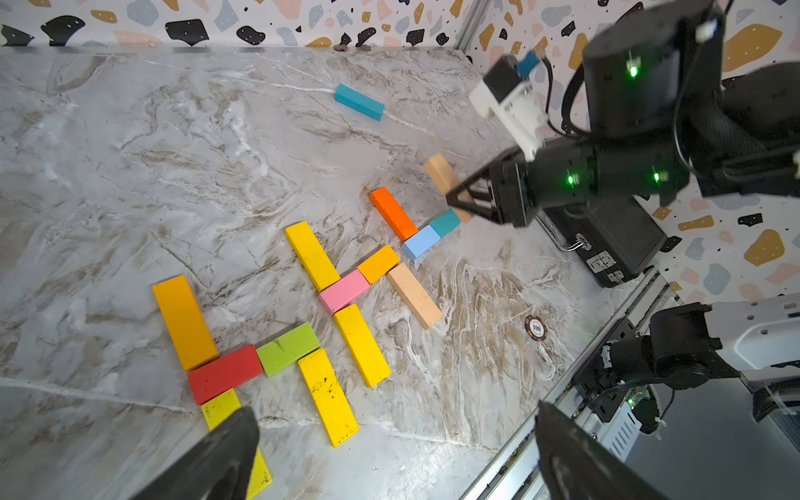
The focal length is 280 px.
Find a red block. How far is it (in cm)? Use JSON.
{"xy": [234, 368], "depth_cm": 27.8}
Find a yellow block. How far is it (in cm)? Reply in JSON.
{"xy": [329, 396], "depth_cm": 29.7}
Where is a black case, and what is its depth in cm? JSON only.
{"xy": [615, 224], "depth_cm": 53.4}
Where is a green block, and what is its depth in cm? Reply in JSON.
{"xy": [298, 342], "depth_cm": 31.0}
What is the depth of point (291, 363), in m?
0.30
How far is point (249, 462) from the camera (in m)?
0.09
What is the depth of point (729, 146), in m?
0.20
